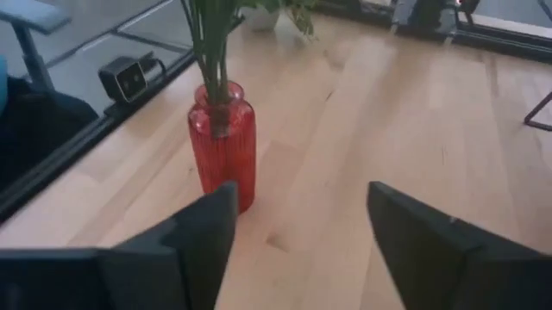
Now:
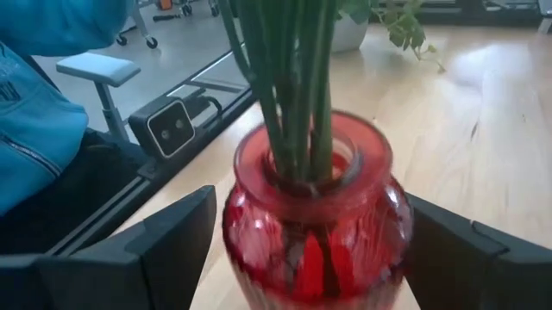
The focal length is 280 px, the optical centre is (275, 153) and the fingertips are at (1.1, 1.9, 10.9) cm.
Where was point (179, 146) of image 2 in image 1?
[136, 94]
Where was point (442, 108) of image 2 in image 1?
[318, 79]
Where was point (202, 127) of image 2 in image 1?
[151, 81]
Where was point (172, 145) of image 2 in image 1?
[130, 93]
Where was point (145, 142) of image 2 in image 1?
[111, 90]
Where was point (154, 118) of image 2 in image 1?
[120, 73]
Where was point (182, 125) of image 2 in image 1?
[138, 79]
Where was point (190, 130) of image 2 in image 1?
[143, 83]
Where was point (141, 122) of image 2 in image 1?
[109, 75]
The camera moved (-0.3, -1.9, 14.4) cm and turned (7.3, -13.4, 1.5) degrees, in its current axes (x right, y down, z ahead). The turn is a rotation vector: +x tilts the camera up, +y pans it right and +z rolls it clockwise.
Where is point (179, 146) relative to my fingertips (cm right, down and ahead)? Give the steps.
In image 1: (136, 94)
Lens distortion: small
With the camera's turn undone = (136, 94) rotated by (-7.3, 13.4, -1.5) degrees = (211, 136)
Shift in x = 211 - 179 = 32 px
Pixels from centre = 211 - 275 = -64 px
Depth = (focal length * move right - pixels from centre * move ahead) / shift = (280 * (-0.3) - (-64) * 14.4) / 32 = (-84 - (-921.6)) / 32 = 837.6 / 32 = 26.2 cm
Right of the camera = (x - centre x) * depth / focal length = (179 - 275) * 26.2 / 280 = -9.0 cm
Down from the camera = (y - centre y) * depth / focal length = (146 - 153) * 26.2 / 280 = -0.7 cm
Offset = (right, down, depth) - fingertips = (-9.0, -0.7, 26.2) - (1.1, 1.9, 10.9) = (-10.1, -2.6, 15.3) cm
Between the fingers? no
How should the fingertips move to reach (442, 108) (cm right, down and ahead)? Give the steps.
In image 1: (318, 79)
Lens distortion: small
With the camera's turn undone = (318, 79) rotated by (-7.3, 13.4, -1.5) degrees = (385, 111)
Shift in x = 385 - 442 = -57 px
Pixels from centre = 385 - 275 = 110 px
Depth = (focal length * move right - pixels from centre * move ahead) / shift = (280 * (-0.3) - 110 * 14.4) / (-57) = (-84 - 1584) / (-57) = -1668 / (-57) = 29.3 cm
Right of the camera: about 17.7 cm
Down from the camera: about -4.8 cm
Offset = (right, down, depth) - fingertips = (17.7, -4.8, 29.3) - (1.1, 1.9, 10.9) = (16.6, -6.7, 18.4) cm
Between the fingers? no
